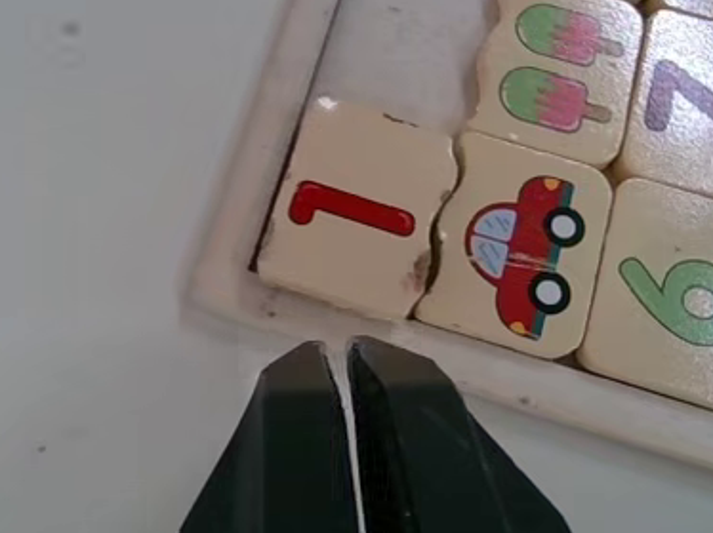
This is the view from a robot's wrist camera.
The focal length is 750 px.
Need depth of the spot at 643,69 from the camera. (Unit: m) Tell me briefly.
Approximately 0.144 m.
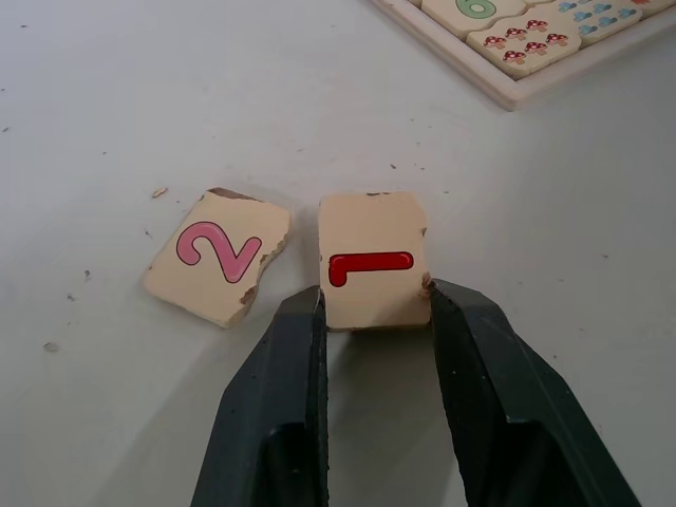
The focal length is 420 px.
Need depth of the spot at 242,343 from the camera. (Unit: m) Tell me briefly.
Approximately 0.100 m.
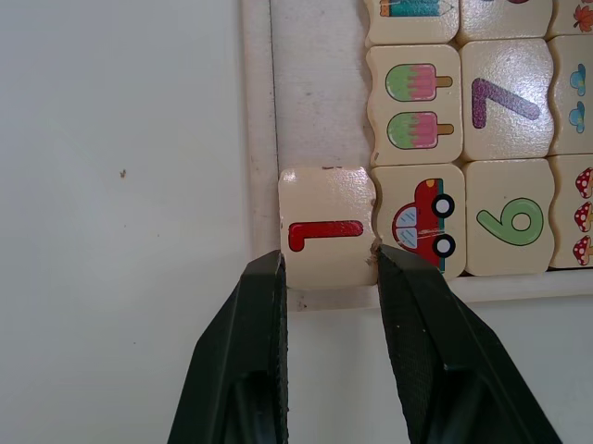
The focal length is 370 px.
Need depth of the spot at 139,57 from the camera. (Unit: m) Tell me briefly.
Approximately 0.110 m.
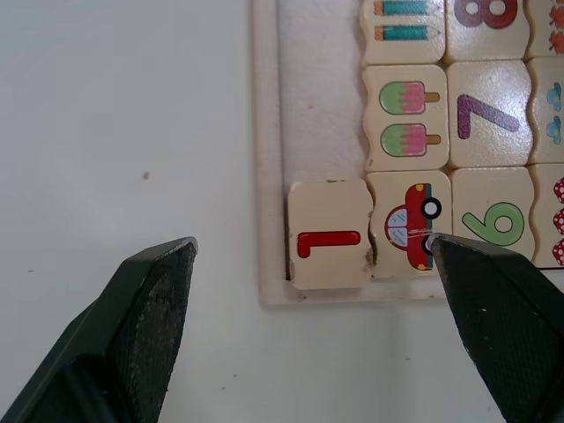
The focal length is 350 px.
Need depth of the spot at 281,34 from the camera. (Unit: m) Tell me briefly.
Approximately 0.119 m.
